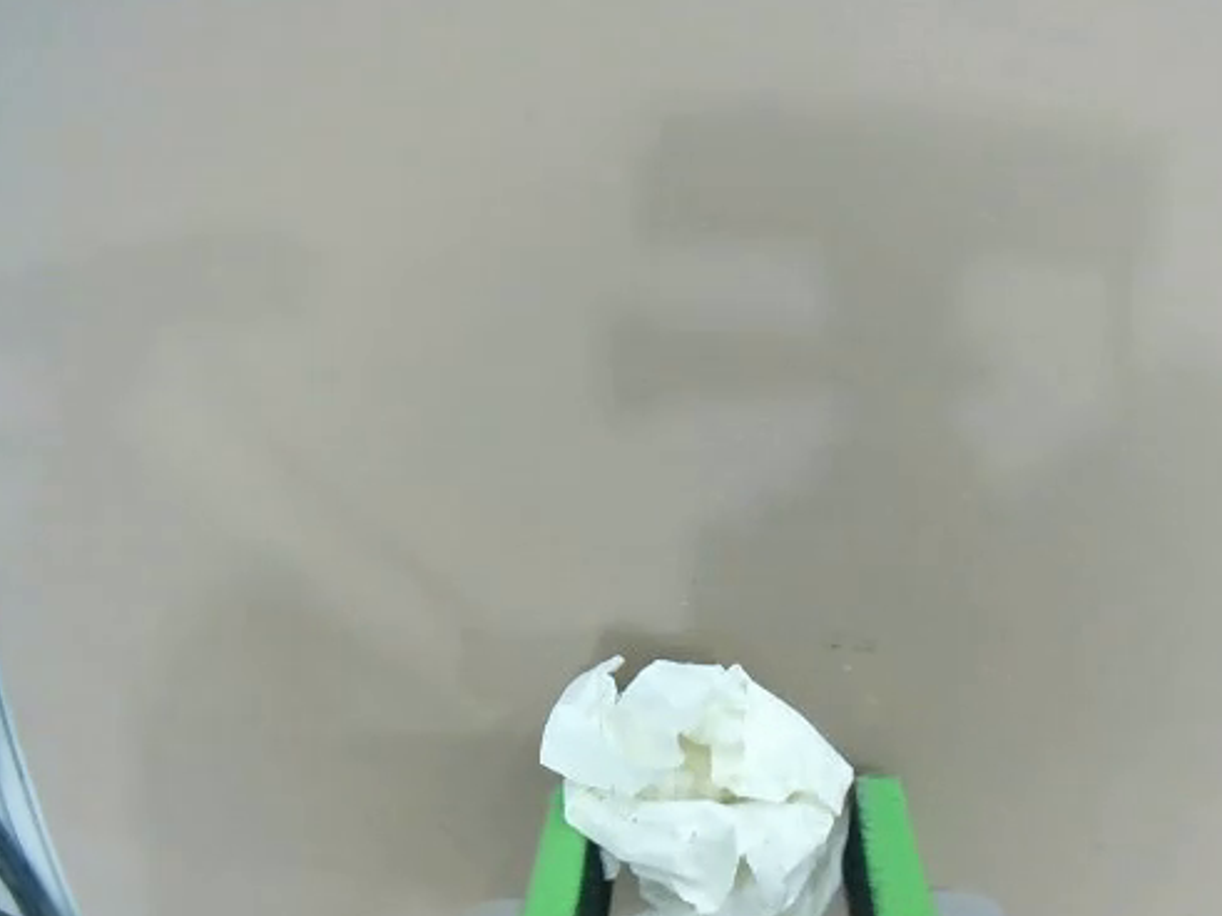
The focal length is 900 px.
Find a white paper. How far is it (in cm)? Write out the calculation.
Pixel: (698, 777)
Edge pixels: (565, 805), (841, 820)
Apparent size = √((841 − 565)² + (820 − 805)²) = 276 px
Actual size ≈ 4.1 cm
Distance = focal length × actual size ÷ apparent size = 900 × 4.1 ÷ 276 = 13.4 cm
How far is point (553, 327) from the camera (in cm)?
13.9
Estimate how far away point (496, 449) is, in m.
0.14
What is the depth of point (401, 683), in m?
0.16
